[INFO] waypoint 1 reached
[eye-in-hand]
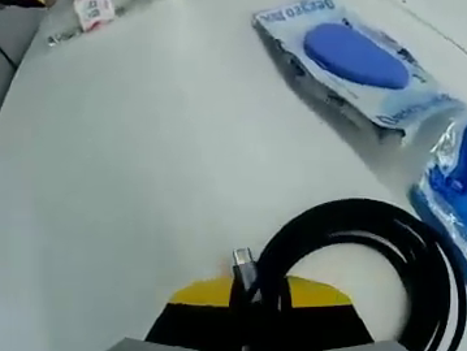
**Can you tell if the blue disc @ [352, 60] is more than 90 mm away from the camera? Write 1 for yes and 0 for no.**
1

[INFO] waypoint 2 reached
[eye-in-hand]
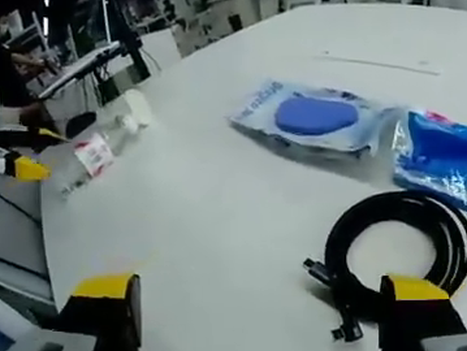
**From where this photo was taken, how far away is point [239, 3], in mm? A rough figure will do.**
4061

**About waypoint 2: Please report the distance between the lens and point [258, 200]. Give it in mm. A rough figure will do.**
254

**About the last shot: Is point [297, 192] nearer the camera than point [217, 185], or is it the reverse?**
point [297, 192]

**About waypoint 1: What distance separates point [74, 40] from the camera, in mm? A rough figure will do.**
298

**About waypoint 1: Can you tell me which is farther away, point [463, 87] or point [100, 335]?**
point [463, 87]

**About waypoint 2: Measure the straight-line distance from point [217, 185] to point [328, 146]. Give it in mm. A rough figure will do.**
120

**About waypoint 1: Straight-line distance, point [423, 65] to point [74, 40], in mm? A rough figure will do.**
430

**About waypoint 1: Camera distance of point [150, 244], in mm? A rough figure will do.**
141

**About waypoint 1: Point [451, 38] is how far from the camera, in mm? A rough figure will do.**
251

